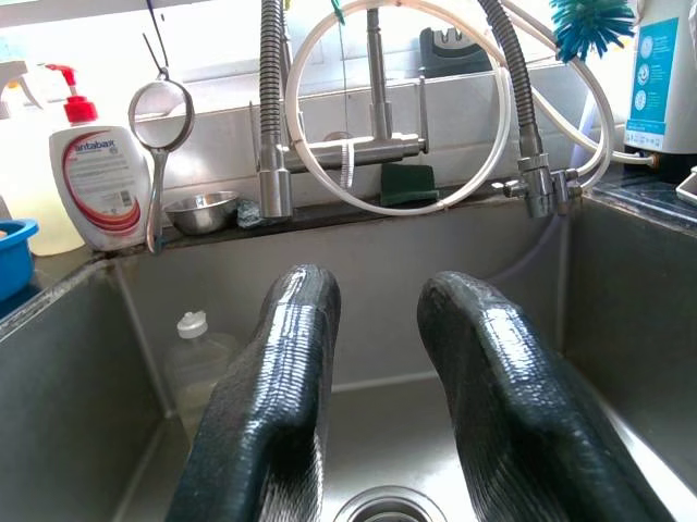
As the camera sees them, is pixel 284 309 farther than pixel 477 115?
No

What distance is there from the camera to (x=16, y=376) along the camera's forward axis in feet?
1.072

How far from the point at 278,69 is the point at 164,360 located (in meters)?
0.377

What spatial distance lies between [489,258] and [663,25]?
26.9 cm

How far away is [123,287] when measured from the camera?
488 millimetres

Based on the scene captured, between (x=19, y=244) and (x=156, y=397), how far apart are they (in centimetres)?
24.2

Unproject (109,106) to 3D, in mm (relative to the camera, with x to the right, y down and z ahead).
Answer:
(-259, -165, 470)

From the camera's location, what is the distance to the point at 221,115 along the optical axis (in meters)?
0.489

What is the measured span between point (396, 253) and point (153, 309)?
0.285 m

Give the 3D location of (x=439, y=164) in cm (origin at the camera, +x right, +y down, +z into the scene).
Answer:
(10.4, -11.2, 51.8)

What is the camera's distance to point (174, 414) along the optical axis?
1.762ft

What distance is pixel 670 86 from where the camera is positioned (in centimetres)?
40.2

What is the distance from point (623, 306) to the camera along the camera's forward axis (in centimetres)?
41.2

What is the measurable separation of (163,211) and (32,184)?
13.7 cm

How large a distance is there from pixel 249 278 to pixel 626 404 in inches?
16.11

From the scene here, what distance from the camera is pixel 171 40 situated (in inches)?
19.76

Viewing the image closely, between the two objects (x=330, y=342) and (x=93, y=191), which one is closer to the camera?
(x=330, y=342)

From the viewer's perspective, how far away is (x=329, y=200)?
1.670 feet

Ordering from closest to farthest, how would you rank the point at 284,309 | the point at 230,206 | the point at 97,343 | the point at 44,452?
1. the point at 284,309
2. the point at 44,452
3. the point at 97,343
4. the point at 230,206

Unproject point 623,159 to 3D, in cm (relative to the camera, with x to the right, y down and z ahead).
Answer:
(27.7, -10.2, 44.3)

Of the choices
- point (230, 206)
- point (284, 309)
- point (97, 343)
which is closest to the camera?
point (284, 309)

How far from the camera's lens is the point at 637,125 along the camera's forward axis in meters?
0.458

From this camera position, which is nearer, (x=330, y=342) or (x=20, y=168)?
(x=330, y=342)
